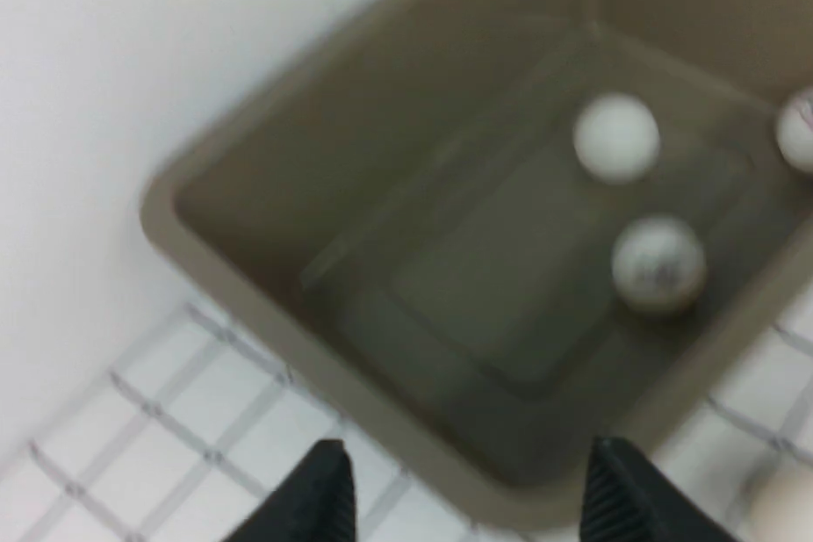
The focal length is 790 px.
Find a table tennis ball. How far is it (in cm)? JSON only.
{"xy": [617, 127], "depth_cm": 38.0}
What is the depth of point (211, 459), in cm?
36.3
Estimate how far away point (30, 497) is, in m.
0.364
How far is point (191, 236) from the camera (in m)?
0.308
